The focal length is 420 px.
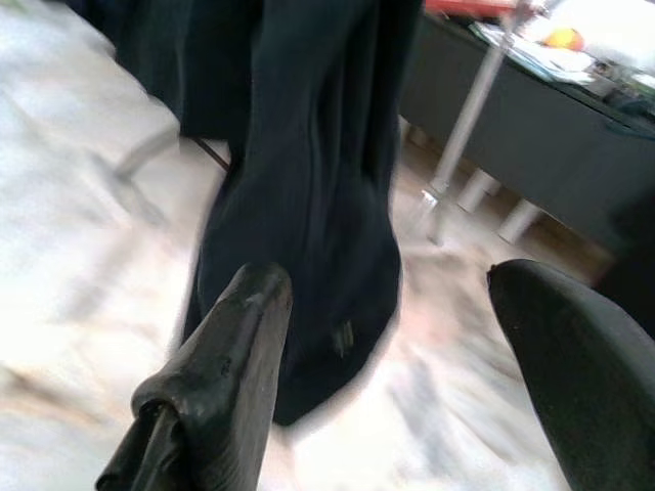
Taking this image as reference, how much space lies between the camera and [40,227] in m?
0.934

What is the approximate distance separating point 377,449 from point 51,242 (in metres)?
0.822

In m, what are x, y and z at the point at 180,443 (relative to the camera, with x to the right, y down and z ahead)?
(-0.022, 0.029, 0.060)

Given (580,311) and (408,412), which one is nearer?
(580,311)

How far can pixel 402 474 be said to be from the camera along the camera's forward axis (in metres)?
0.800

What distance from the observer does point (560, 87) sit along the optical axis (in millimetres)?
1139

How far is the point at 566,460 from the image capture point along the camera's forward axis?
72mm

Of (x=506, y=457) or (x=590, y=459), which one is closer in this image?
(x=590, y=459)

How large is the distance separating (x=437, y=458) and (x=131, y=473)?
3.001 feet

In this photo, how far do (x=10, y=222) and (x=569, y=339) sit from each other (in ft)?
3.746

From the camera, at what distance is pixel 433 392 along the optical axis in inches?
36.97

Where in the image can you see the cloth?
(308,205)

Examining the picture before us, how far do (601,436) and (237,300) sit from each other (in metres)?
0.062

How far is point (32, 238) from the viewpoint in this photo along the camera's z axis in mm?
910

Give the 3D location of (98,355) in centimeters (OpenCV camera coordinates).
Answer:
(-44.3, 22.2, 79.6)

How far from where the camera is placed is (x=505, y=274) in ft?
0.323

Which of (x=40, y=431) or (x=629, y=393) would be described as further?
(x=40, y=431)

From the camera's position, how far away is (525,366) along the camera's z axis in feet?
0.286
